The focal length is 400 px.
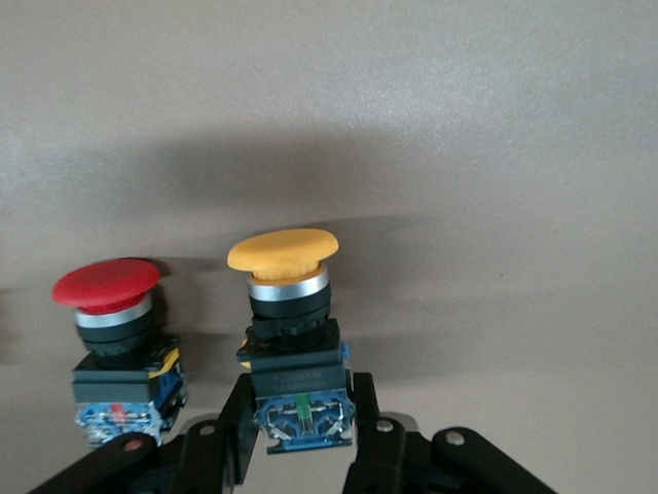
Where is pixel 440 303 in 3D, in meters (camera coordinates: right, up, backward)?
(0.049, -0.025, -0.180)

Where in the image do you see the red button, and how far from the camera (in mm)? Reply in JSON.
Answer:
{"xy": [109, 309], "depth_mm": 157}

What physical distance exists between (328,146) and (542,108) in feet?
0.283

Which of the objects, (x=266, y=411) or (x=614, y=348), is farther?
(x=614, y=348)

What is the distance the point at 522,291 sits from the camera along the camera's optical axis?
0.582 ft

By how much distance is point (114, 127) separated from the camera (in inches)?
6.47

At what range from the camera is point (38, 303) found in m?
0.188

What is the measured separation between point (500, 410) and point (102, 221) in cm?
20.7

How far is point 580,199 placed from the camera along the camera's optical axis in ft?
0.543

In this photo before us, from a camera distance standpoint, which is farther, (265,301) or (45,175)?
(45,175)

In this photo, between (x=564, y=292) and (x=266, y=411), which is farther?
(x=564, y=292)

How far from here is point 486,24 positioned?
149mm

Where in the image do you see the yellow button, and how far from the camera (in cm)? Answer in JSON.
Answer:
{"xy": [284, 309], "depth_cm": 14.3}

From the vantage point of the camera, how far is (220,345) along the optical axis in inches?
7.50

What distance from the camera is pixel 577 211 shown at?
0.167 m

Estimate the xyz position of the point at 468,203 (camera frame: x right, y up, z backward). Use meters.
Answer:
(0.058, 0.019, -0.168)

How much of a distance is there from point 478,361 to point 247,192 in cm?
13.2

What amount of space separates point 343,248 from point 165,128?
90 mm

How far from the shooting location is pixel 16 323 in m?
0.191
